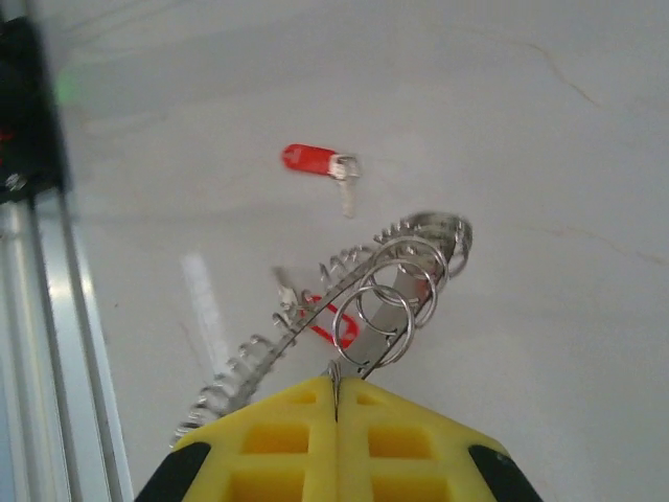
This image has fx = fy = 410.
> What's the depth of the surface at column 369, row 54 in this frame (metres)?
0.350 m
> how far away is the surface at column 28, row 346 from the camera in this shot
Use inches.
12.9 in
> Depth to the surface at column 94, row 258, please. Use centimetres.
34.0 cm
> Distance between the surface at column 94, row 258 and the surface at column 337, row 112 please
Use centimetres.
23.6 cm
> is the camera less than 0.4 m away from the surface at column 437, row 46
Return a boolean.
true
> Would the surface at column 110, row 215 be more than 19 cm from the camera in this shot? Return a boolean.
true
